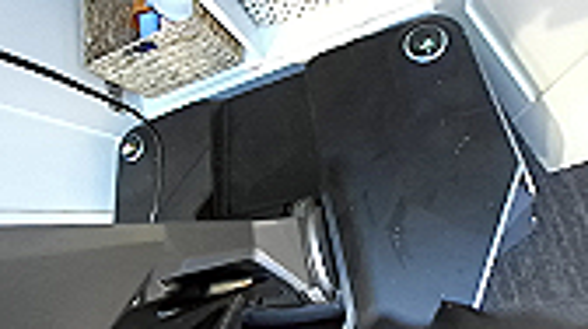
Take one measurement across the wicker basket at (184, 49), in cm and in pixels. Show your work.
Physical span ≈ 36.3 cm
Edges: (85, 49), (243, 49)
Span in the image = 243 - 85 = 158 px
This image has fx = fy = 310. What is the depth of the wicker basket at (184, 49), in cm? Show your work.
Distance from the camera = focal length * physical span / span in the image = 310 * 36.3 / 158 = 71.2 cm
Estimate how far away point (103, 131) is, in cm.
72.5
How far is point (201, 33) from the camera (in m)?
0.62
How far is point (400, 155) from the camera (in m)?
0.41
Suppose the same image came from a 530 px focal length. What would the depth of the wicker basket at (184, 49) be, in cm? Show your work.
Distance from the camera = focal length * physical span / span in the image = 530 * 36.3 / 158 = 121.8 cm
